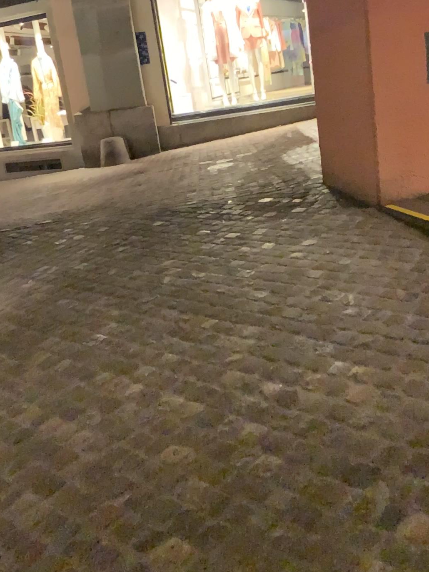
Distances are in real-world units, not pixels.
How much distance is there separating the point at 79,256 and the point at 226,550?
301cm

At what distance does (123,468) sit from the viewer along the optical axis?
223 cm

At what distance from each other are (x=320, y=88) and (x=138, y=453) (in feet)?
10.0

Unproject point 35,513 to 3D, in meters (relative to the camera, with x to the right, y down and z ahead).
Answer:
(-0.55, 0.70, 2.12)

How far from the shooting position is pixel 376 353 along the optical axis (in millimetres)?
2522

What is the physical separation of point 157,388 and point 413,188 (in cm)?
240

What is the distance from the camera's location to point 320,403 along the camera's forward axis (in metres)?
2.32

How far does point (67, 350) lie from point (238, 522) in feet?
5.13

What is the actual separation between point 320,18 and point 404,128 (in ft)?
2.91

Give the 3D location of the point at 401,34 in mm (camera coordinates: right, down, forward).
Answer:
(1136, -1527, 3931)

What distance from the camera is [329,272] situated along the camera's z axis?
335cm

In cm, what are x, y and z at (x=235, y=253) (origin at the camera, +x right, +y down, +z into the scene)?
(13, -19, 393)

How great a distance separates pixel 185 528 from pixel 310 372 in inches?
32.8

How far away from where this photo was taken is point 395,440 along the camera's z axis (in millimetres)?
2037

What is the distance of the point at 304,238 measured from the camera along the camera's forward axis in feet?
12.9

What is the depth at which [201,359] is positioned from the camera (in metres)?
2.81

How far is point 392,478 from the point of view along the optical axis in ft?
6.21

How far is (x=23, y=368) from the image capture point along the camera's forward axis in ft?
10.2
